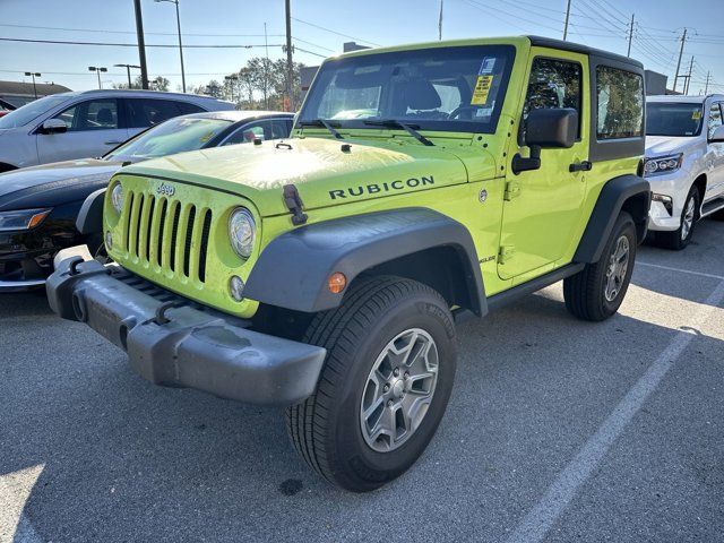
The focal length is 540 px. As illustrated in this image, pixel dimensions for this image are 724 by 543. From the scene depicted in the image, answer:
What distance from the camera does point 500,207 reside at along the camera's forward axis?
297 centimetres

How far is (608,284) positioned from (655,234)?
3853 mm

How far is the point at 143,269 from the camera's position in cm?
260

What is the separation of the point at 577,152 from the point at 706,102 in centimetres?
530

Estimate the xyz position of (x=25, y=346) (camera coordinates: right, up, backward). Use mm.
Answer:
(-2340, -523, -3752)

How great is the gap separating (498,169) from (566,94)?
981mm

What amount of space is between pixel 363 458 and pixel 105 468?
4.03 feet

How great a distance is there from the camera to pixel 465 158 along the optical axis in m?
2.76

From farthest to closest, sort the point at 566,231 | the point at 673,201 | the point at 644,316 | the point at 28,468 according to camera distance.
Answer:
the point at 673,201 → the point at 644,316 → the point at 566,231 → the point at 28,468

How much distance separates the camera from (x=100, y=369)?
3.44 metres

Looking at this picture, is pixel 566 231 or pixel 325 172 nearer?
pixel 325 172

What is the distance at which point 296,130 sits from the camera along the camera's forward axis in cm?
377

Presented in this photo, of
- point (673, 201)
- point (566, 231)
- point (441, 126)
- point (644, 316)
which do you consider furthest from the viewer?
point (673, 201)

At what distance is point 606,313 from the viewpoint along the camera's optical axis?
4387 mm

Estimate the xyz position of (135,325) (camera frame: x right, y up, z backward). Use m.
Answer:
(-0.89, -0.21, -2.11)

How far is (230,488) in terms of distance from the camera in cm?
238

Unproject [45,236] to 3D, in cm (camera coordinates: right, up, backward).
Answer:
(-233, 25, -398)

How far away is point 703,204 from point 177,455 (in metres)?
7.50

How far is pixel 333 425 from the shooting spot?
6.80ft

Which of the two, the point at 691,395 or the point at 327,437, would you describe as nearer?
the point at 327,437

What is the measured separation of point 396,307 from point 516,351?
1.97 meters

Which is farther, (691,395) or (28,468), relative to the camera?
(691,395)

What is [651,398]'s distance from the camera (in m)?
3.22
